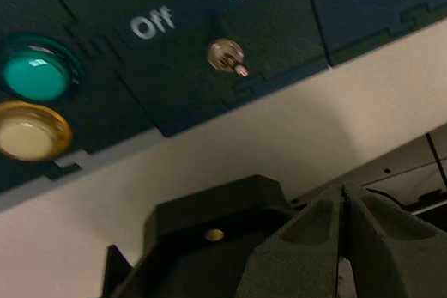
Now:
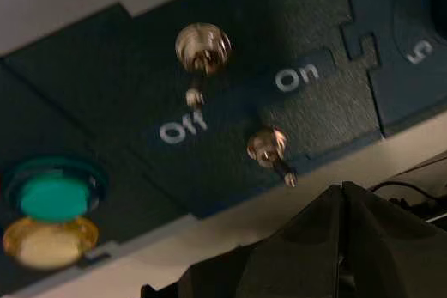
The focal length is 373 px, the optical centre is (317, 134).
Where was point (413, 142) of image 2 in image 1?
[378, 129]
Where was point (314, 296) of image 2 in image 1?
on the gripper
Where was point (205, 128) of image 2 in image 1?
[172, 27]
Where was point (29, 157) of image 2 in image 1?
[18, 34]
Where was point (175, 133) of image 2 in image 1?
[145, 29]
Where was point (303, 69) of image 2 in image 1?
out of view
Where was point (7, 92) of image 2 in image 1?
out of view
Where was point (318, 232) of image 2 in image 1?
on the gripper
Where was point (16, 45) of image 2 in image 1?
out of view
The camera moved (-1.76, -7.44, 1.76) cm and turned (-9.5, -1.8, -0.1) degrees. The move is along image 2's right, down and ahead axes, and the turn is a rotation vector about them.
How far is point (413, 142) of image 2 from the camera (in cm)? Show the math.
Same point in image 1: (378, 129)
Lens distortion: small
Without the rotation = (378, 129) rotated by (9.5, 1.8, 0.1) degrees = (391, 66)
Disparity in y = 66 - 142 = -76 px
Pixels from centre = 66 - 134 = -68 px
Depth = (focal length × move down - pixels from centre × move ahead) / disparity = (373 × (-7.44) - (-68) × 1.76) / (-76) = (-2775.12 - (-119.68)) / (-76) = -2655.44 / (-76) = 34.9 cm
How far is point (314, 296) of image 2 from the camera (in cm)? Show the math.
Same point in image 1: it moves with the camera, so can't triangulate
Depth ≈ 6.9 cm
